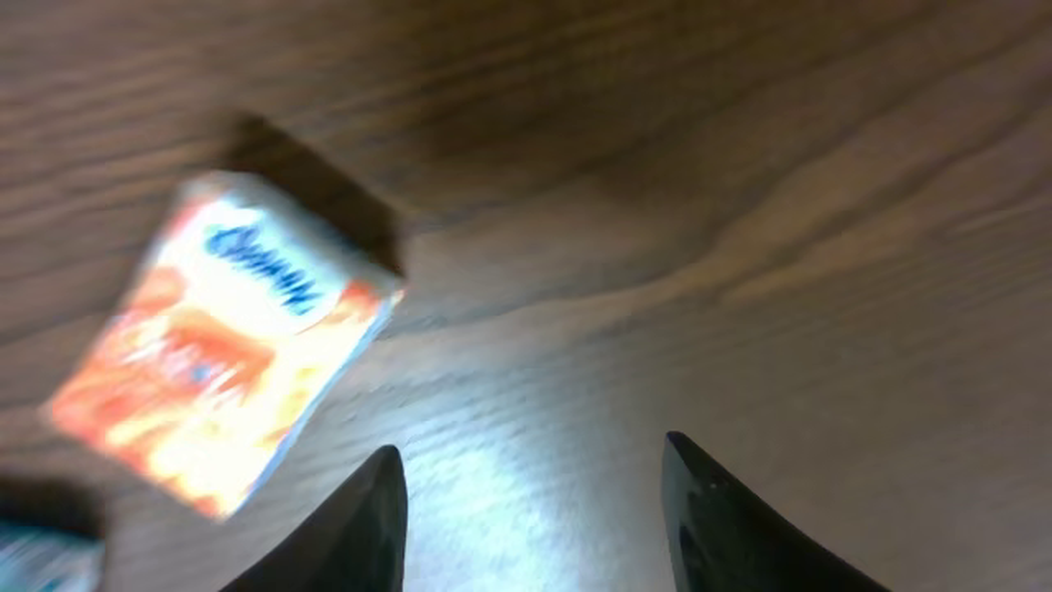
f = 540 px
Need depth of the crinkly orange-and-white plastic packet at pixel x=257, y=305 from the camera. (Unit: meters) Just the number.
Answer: 0.127
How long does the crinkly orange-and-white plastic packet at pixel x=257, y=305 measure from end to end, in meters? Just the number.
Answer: 0.080
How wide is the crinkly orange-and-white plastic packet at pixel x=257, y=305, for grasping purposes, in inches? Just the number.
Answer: 2.1
